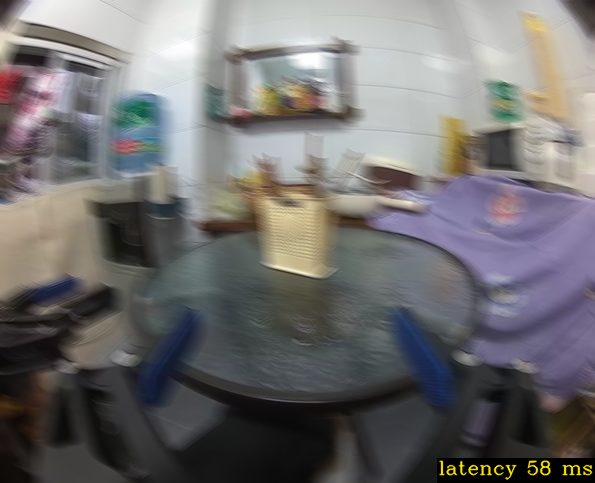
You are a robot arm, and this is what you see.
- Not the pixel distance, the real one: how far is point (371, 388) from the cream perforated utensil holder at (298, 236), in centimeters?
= 31.9
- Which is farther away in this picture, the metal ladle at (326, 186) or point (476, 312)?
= metal ladle at (326, 186)
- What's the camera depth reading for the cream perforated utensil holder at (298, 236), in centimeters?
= 46.8
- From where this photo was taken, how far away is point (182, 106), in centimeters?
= 99.5
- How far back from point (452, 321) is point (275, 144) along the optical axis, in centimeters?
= 110.2
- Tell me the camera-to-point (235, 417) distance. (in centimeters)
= 25.2
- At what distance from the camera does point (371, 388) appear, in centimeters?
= 19.9
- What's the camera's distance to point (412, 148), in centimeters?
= 128.7
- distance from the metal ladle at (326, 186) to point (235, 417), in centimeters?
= 42.9
